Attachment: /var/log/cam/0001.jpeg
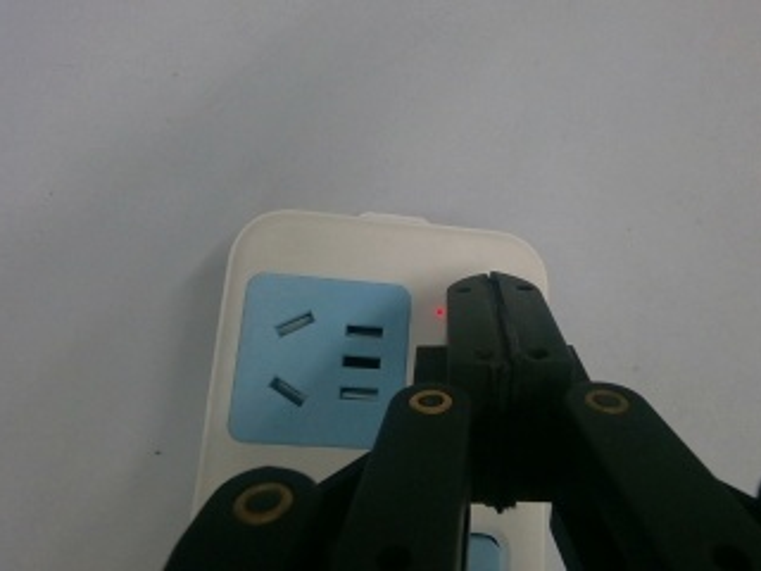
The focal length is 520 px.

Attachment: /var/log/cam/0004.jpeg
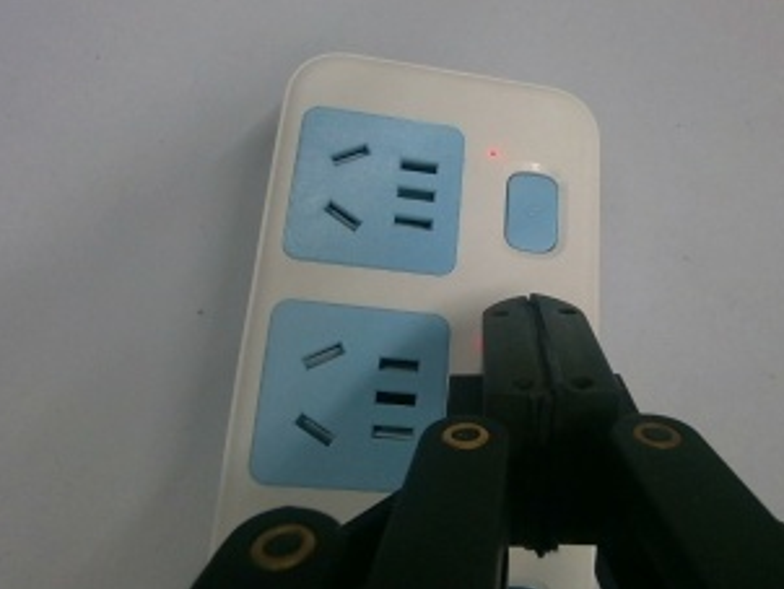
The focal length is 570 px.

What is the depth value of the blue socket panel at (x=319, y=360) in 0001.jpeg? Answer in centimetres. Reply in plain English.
Somewhere near 10.7 cm.
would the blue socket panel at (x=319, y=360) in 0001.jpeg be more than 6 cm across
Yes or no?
no
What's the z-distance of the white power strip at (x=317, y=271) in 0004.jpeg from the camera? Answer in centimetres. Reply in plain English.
It's about 11.1 cm away.
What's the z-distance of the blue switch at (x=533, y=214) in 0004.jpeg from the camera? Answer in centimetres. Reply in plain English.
It's about 12.5 cm away.
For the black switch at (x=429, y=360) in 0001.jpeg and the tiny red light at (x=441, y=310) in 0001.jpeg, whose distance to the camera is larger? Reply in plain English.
The tiny red light is the more distant one.
